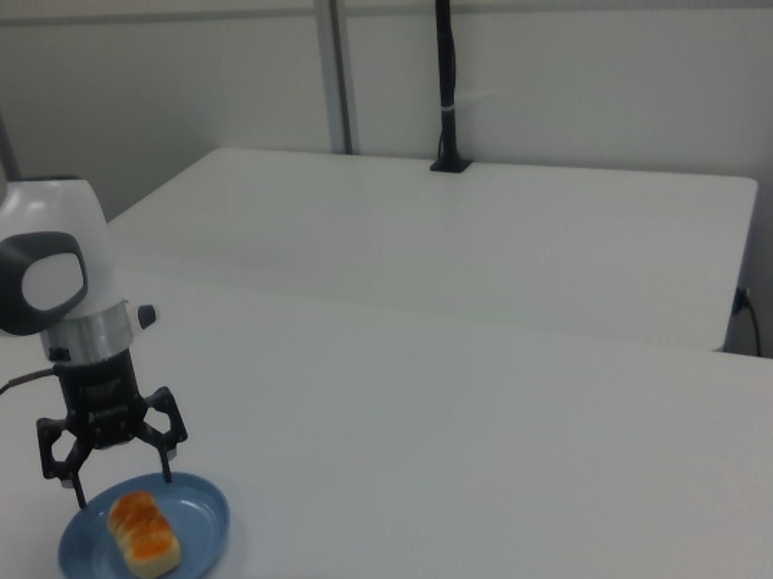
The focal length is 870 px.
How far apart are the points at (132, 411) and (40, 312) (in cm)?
19.1
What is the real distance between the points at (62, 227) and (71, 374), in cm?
15.3
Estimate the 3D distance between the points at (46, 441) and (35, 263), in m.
0.225
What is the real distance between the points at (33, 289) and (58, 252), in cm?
4.2
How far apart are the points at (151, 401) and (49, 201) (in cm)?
24.3
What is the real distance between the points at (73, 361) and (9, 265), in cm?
14.3
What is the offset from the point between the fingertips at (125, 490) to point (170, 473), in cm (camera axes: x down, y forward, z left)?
-1.8, 0.5, -4.8
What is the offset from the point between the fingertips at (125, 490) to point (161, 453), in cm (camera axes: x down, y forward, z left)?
-4.2, -0.7, -4.1
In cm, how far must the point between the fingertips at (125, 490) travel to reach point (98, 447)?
6.7
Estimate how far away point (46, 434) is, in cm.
89.6
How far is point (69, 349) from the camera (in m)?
0.853
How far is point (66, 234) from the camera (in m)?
0.809
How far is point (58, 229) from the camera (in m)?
0.803
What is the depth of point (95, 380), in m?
0.874
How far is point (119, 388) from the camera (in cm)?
88.9
